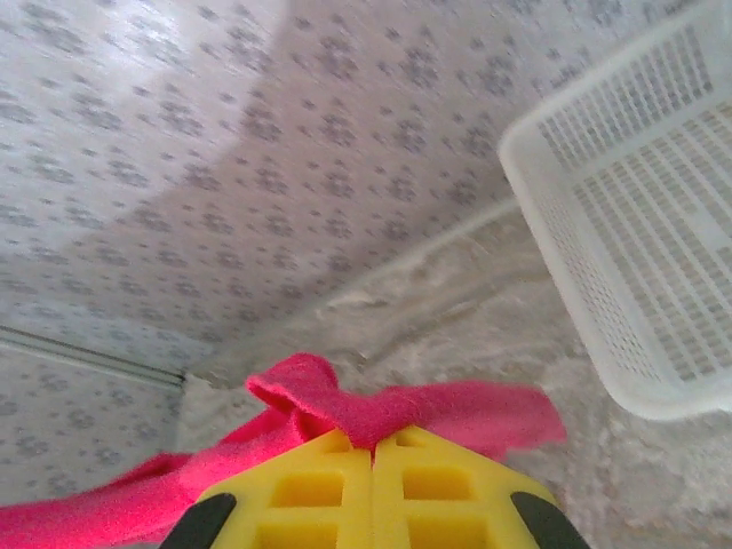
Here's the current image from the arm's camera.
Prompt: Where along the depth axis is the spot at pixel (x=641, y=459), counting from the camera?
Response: 39.8 cm

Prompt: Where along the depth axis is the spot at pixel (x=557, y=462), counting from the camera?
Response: 44.0 cm

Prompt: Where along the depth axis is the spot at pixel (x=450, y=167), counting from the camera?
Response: 57.9 cm

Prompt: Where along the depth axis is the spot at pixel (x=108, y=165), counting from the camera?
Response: 53.4 cm

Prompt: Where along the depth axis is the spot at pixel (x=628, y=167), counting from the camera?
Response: 51.0 cm

